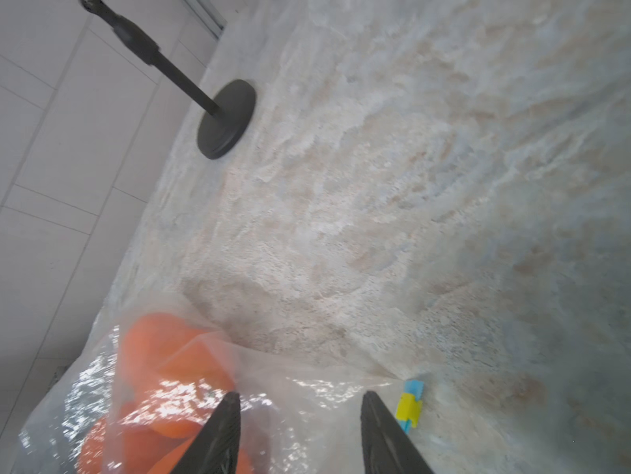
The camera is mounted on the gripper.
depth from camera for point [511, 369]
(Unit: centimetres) About 14.4 cm from the camera.
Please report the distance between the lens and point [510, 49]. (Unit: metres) 0.202 m or so.
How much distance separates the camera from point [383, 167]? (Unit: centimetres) Looks like 22.9 cm.
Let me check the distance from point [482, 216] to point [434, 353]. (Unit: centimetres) About 8.6 cm apart.
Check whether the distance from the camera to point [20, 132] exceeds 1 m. no
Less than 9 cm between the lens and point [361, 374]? no
